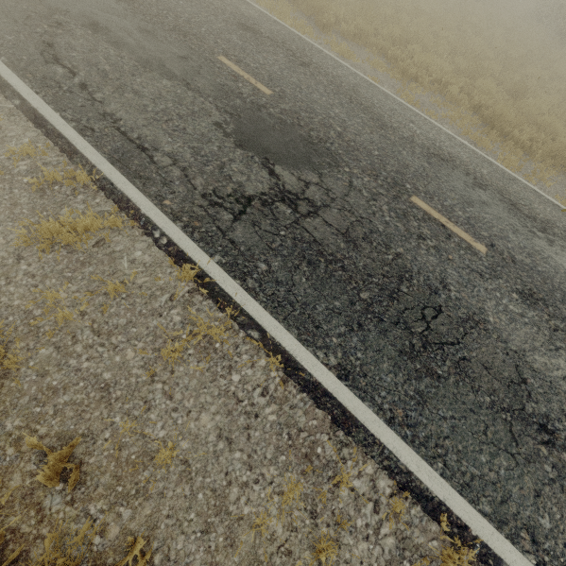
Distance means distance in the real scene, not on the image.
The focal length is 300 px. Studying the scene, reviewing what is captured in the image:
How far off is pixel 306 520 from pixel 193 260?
9.51 ft

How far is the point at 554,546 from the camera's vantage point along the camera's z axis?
2896 mm

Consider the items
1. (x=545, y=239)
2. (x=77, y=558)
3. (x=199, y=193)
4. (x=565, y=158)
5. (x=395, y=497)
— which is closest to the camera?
(x=77, y=558)

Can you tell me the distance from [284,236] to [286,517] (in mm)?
3087

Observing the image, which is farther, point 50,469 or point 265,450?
point 265,450

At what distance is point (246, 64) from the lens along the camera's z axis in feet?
21.3

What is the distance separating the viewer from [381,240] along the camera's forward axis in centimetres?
453

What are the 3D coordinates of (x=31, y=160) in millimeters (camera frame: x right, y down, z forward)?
(-3350, -1636, 4056)

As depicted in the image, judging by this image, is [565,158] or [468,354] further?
[565,158]

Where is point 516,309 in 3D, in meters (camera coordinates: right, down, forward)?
(3.44, 0.39, 4.43)

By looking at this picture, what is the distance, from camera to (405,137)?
6.57 metres

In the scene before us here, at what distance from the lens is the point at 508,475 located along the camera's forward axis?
3146mm

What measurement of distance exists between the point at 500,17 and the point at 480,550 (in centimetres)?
2583

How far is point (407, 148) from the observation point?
6277 mm

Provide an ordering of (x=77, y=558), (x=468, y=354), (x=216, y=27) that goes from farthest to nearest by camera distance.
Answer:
(x=216, y=27)
(x=468, y=354)
(x=77, y=558)

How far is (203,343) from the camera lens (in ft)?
10.9

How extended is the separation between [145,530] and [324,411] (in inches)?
71.6

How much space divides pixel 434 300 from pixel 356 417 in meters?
2.03

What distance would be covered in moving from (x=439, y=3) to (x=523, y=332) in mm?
19909

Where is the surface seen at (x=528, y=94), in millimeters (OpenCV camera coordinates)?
(8723, -6671, 10658)

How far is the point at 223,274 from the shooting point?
3.67m

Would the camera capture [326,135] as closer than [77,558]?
No

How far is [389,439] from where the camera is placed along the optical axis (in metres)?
3.09
